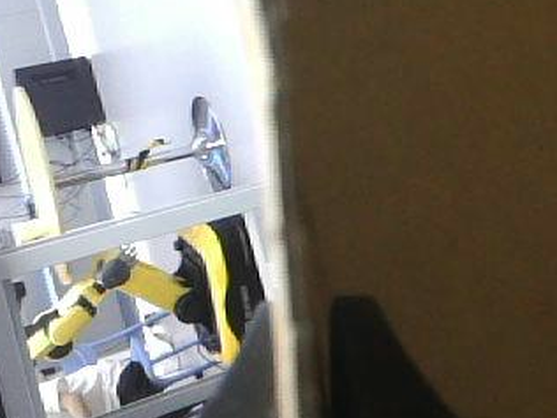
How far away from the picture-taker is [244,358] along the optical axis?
0.330 feet

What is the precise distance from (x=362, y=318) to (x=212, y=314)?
3328 millimetres

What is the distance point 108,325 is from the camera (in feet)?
13.860

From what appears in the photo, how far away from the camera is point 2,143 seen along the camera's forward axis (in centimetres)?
515.1

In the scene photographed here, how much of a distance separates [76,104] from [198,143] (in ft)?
5.405

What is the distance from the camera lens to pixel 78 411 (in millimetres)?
3485

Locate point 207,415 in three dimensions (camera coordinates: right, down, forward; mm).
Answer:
(-7, 20, 89)

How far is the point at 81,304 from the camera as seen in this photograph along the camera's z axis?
3163 mm

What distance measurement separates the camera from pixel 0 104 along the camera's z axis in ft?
16.772

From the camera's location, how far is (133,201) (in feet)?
14.281

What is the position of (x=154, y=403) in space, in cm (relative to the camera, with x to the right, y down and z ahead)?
(-32.8, 51.2, 239.1)

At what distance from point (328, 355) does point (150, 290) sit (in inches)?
132.19

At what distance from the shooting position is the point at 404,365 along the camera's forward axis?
9.7cm

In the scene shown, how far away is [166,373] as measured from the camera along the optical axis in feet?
11.932

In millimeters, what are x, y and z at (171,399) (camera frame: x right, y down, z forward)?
(-282, 505, 2398)
